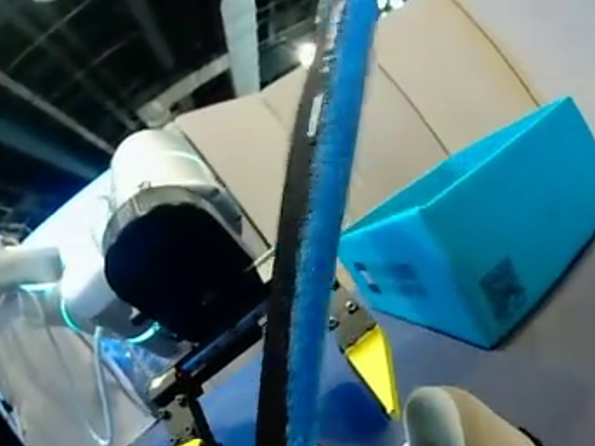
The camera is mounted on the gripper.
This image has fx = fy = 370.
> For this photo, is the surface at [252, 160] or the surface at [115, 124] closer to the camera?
The surface at [252, 160]
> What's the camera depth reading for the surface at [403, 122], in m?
About 2.34 m
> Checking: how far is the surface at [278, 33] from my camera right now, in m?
About 5.46 m
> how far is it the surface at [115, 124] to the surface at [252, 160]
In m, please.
About 4.13 m
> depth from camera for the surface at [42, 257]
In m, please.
About 0.58 m
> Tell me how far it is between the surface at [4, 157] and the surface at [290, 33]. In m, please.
About 4.65 m
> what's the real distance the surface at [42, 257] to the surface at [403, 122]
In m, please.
About 2.25 m
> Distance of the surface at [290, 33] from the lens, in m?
About 5.43 m
